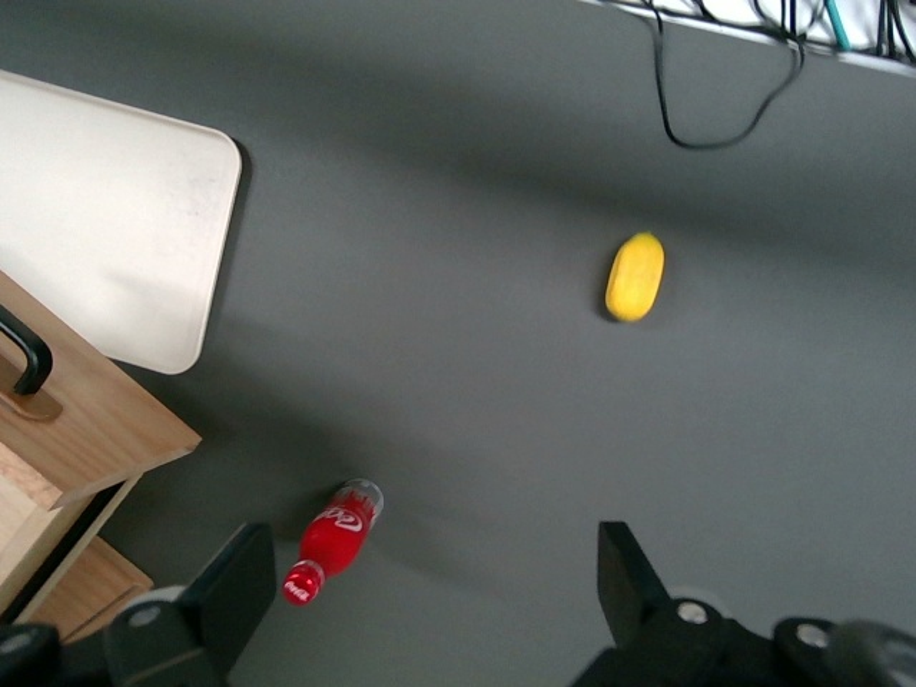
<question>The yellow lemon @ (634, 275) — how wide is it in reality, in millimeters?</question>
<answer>Roughly 50 mm.</answer>
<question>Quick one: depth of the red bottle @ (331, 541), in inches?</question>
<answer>Roughly 19.3 in.</answer>
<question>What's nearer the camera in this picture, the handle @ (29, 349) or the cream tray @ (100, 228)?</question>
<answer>The handle.</answer>
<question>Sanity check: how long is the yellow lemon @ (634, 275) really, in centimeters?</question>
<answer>Roughly 9.1 cm.</answer>
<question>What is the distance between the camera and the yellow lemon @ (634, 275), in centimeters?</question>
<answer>Roughly 53.9 cm.</answer>
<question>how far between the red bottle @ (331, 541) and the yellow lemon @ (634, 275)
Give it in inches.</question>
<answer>Roughly 14.9 in.</answer>
